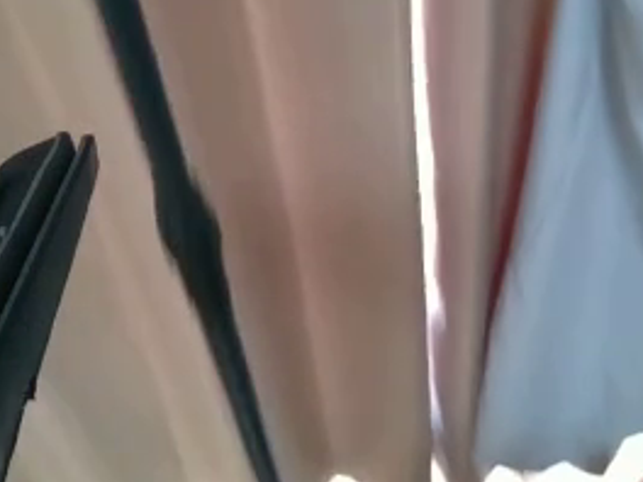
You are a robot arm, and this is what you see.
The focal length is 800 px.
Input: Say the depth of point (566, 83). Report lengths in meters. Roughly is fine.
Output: 0.58 meters
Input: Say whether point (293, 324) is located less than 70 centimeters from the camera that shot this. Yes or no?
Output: No
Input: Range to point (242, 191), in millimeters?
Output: 715 millimeters
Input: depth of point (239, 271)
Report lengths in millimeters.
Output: 776 millimeters
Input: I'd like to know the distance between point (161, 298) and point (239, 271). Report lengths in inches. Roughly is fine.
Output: 4 inches
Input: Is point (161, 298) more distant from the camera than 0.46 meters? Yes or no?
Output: Yes
